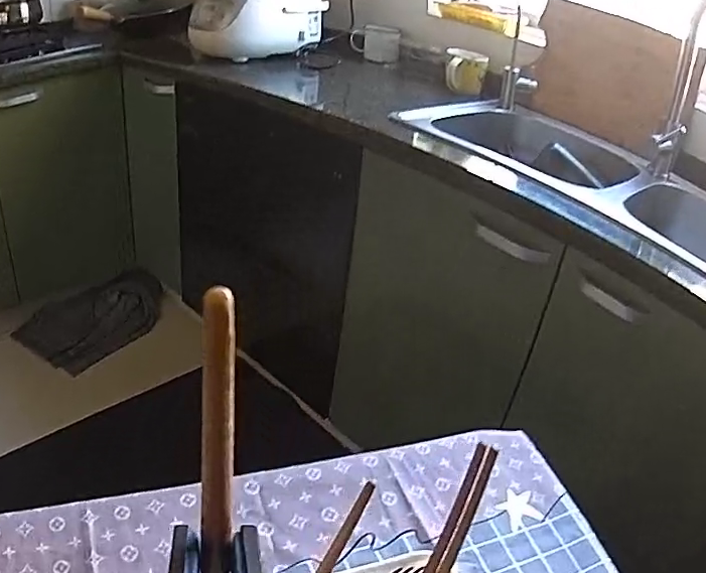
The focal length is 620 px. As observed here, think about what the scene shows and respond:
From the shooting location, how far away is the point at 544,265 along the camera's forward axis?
0.877 meters

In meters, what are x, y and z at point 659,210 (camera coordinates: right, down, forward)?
(0.563, -0.155, 1.031)

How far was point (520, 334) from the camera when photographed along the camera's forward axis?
950mm

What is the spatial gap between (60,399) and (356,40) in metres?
1.241

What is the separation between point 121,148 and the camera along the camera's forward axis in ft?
5.521

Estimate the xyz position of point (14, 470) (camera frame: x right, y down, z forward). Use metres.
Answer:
(-0.781, 0.418, 1.239)

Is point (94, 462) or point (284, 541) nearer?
point (284, 541)

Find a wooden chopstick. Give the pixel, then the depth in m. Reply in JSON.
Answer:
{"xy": [218, 421], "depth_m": 0.106}

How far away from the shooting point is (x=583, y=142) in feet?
3.910

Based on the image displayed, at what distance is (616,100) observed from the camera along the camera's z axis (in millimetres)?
1191

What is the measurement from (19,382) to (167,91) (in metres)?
0.877

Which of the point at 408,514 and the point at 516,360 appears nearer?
the point at 408,514

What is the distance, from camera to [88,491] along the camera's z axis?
4.008 ft

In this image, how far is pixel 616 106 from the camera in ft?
3.911

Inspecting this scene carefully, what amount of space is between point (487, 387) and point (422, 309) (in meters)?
0.178

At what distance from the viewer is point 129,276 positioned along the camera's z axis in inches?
75.83

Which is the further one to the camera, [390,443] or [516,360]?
[390,443]

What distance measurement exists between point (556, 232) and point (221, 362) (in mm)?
807
